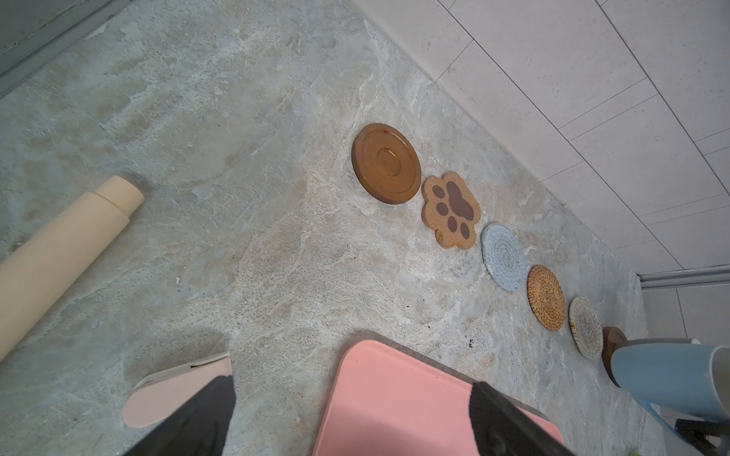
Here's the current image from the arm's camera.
The distance separating the brown wooden coaster at <386, 163> from the fingertips is 29.9 centimetres.
To be level with the beige roll, the gripper must still advance 8.1 centimetres.
